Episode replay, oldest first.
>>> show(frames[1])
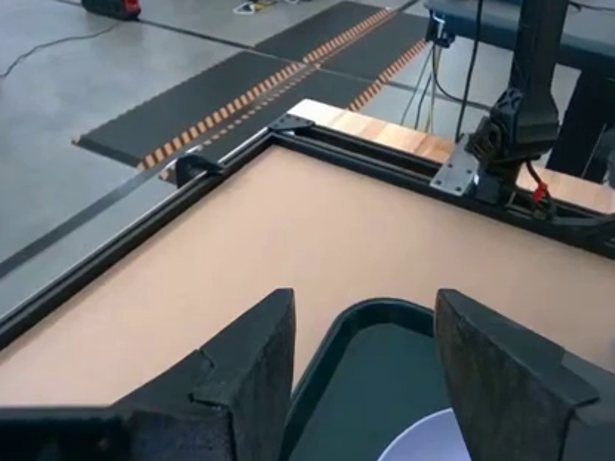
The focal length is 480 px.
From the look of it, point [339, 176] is 82 centimetres from the camera.
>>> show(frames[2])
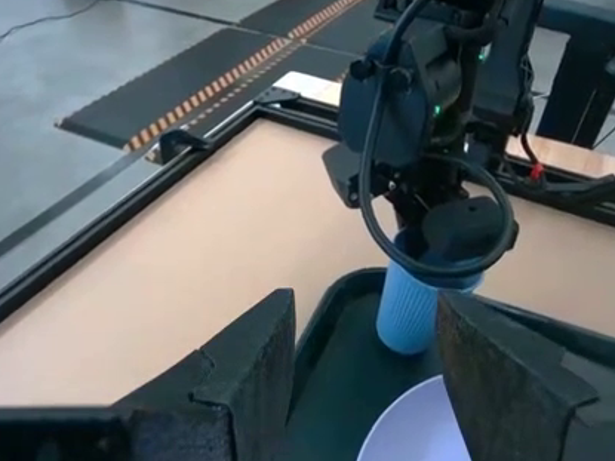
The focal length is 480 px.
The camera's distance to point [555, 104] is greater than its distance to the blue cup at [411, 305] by 56 centimetres.
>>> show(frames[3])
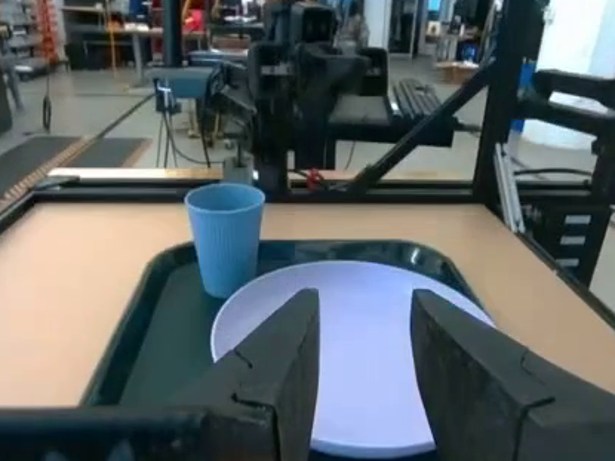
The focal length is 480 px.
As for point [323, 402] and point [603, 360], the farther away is point [603, 360].
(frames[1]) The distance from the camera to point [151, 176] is 245 centimetres.
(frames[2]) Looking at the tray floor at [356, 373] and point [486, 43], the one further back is the tray floor at [356, 373].
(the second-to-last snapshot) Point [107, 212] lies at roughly 64 centimetres from the camera.
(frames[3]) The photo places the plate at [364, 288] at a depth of 57 centimetres.
